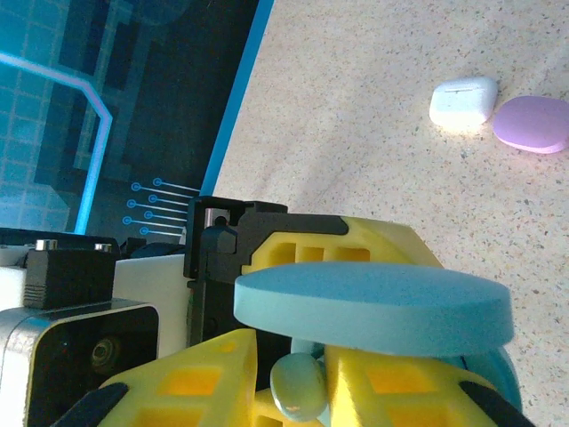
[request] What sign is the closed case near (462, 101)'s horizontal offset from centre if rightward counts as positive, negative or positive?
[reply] positive
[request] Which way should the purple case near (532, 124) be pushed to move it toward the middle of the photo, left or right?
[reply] left
